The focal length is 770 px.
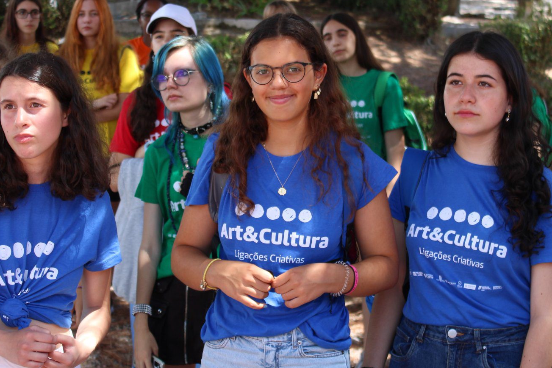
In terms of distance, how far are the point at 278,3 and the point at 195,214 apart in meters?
3.54

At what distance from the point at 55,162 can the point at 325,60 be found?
0.92 meters

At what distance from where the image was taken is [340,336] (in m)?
2.27

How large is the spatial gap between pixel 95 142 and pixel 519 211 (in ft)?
4.45

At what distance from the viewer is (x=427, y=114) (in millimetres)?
7930

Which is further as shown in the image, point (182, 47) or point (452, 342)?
point (182, 47)

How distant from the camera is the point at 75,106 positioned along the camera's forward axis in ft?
8.24

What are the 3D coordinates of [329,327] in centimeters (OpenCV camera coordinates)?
(16, 42, 226)

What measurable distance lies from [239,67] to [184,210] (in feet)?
1.82

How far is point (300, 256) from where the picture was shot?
223 centimetres

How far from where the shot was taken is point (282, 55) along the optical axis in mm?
2290

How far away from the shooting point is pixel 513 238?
2.19 m

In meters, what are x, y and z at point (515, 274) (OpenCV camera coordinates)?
(0.69, 0.26, 2.21)

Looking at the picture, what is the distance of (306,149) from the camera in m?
2.33

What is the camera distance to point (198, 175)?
2450 mm

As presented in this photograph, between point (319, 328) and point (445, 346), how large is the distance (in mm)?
366

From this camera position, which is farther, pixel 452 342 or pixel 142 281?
pixel 142 281

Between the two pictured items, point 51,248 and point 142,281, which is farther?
point 142,281

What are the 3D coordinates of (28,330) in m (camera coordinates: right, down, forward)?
(-0.71, 0.42, 2.23)

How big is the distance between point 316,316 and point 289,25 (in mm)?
872

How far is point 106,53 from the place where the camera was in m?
5.23
